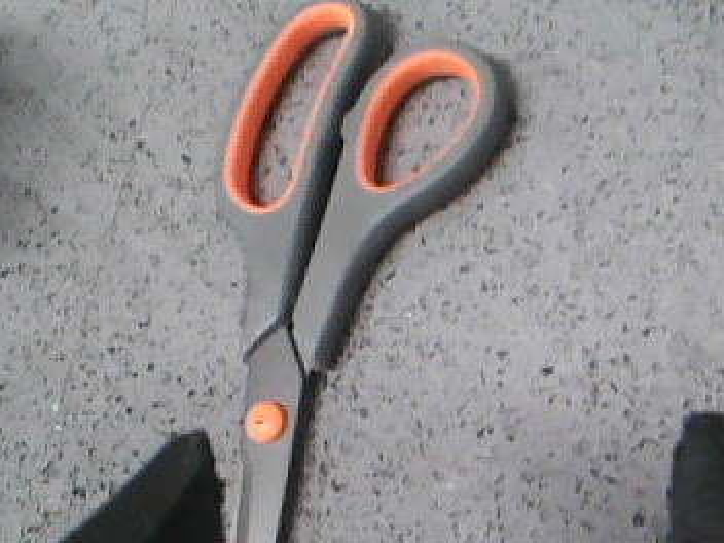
Question: how far do I still have to push forward to be even with the scissors at (313, 241)
(in metres) Tell me briefly.
Answer: That'd be 0.145 metres.

Question: quick check: the scissors at (313, 241) left or right of the tool tip
Tell me briefly.
Answer: Pretty sure it's left.

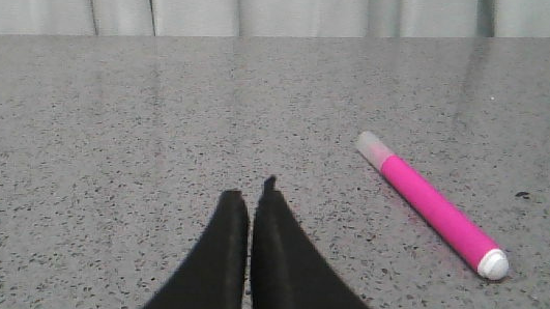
Question: how far do I still have to push forward to be even with the pen at (476, 248)
(in metres) Tell me briefly.
Answer: That'd be 0.098 metres.

Question: quick check: the pen at (476, 248) left or right of the tool tip
Tell me briefly.
Answer: Pretty sure it's right.

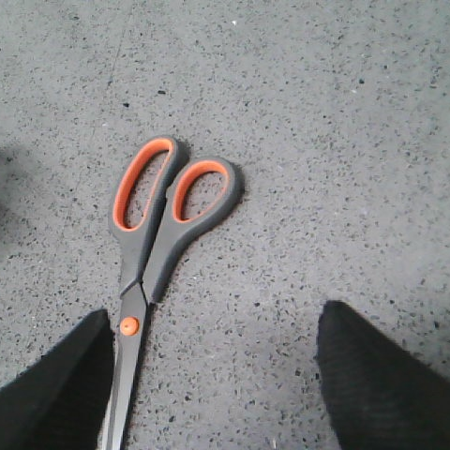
Question: how far do I still have to push forward to be even with the scissors at (153, 244)
(in metres) Tell me briefly.
Answer: That'd be 0.144 metres.

Question: quick check: the scissors at (153, 244) left or right of the tool tip
Tell me briefly.
Answer: Pretty sure it's left.

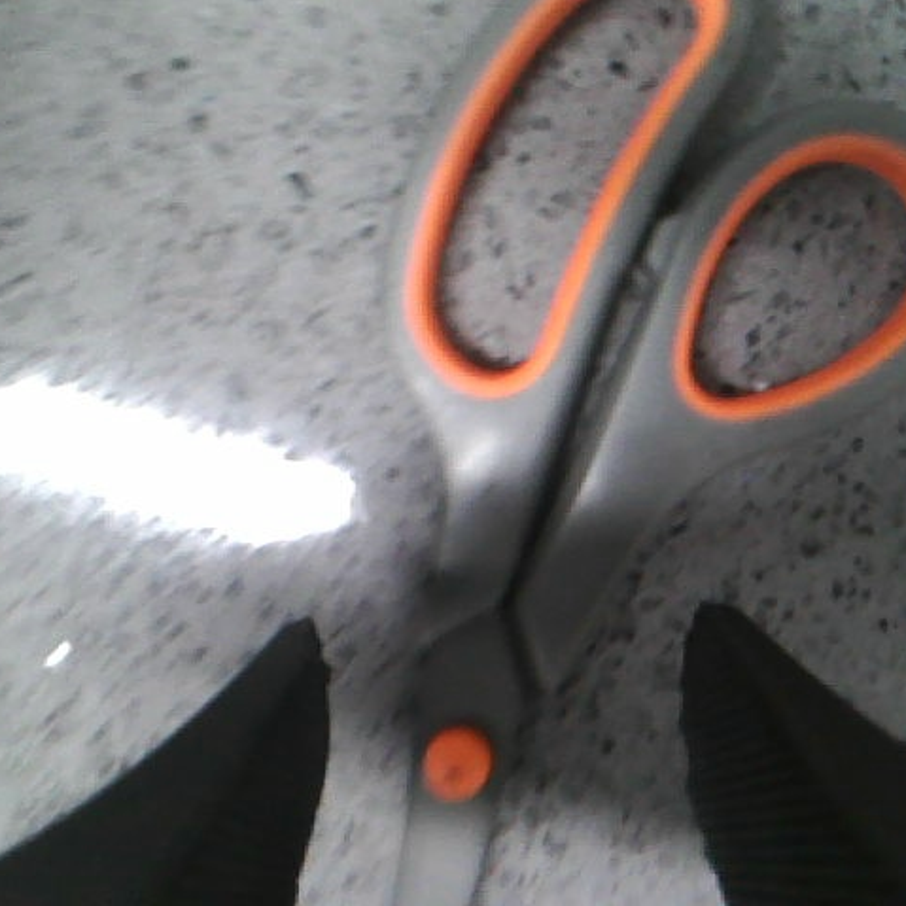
Question: how far do I still have to push forward to be even with the scissors at (545, 517)
(in metres) Tell me briefly.
Answer: That'd be 0.022 metres.

